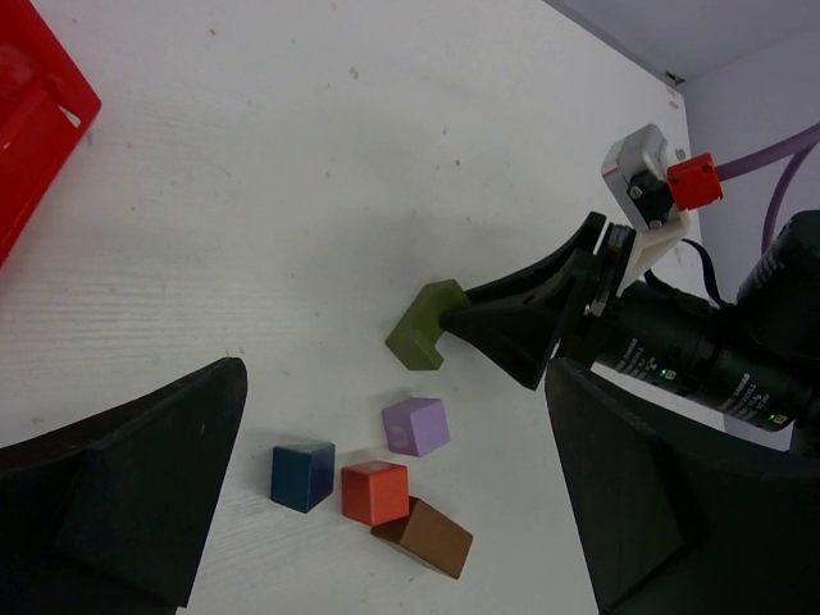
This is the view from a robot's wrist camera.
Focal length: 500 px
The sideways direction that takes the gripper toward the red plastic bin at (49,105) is left.
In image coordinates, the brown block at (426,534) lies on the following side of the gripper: right.
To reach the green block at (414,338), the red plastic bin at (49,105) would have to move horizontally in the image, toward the right.
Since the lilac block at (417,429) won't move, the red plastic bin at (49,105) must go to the right in the image to meet it.
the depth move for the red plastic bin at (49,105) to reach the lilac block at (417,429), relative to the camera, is farther
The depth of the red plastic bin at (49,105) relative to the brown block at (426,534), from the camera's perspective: closer.
